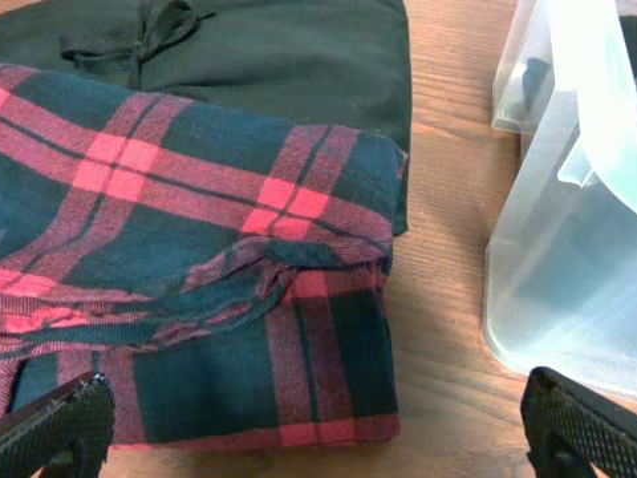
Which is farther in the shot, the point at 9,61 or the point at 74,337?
the point at 9,61

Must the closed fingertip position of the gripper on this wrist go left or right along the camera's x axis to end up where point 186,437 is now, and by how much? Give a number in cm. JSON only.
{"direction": "left", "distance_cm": 4.7}

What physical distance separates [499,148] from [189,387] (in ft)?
0.784

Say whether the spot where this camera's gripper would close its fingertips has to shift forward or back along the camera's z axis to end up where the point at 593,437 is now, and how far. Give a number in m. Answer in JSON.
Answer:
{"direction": "back", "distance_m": 0.023}

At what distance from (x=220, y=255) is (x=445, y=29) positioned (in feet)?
0.996

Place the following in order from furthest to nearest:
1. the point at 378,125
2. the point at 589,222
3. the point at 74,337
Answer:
the point at 378,125
the point at 74,337
the point at 589,222

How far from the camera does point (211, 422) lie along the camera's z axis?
161mm

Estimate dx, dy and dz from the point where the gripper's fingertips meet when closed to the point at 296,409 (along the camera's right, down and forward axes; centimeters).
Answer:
(-0.5, 3.2, 7.0)

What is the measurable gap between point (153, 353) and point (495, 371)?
151 millimetres

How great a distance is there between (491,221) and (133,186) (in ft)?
0.632

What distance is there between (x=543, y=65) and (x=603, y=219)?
0.542 feet

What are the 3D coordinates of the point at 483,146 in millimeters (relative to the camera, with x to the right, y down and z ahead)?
(108, -61, 285)

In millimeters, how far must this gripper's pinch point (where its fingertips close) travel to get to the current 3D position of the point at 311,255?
82

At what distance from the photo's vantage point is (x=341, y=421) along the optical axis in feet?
0.552

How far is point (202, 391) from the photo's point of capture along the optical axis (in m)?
0.162

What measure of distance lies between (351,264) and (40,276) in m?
0.125

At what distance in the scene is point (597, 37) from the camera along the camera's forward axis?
0.368 ft

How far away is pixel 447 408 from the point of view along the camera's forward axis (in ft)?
0.626

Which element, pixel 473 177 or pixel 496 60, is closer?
pixel 473 177

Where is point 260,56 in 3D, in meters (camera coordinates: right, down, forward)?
(-0.033, -0.105, 0.246)

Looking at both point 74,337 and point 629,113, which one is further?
point 74,337

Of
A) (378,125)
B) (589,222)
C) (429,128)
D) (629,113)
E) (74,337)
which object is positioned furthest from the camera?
(429,128)

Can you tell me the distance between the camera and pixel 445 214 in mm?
252

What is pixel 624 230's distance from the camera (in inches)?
4.20

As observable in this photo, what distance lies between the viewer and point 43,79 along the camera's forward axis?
20.5 cm

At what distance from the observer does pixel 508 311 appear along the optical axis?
17.8cm

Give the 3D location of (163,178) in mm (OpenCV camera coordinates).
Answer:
(-69, -27, 190)
